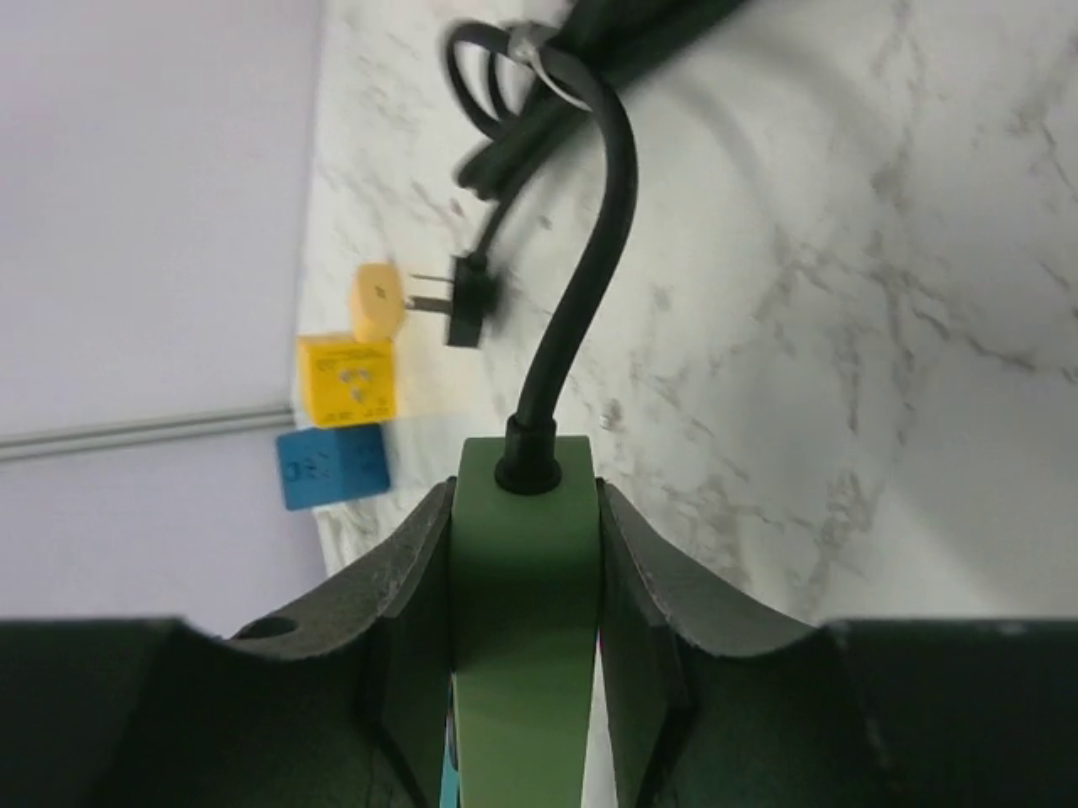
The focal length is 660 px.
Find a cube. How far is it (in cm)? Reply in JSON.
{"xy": [327, 467], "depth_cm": 48.5}
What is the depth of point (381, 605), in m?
0.081
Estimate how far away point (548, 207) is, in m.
0.257
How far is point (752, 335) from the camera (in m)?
0.173
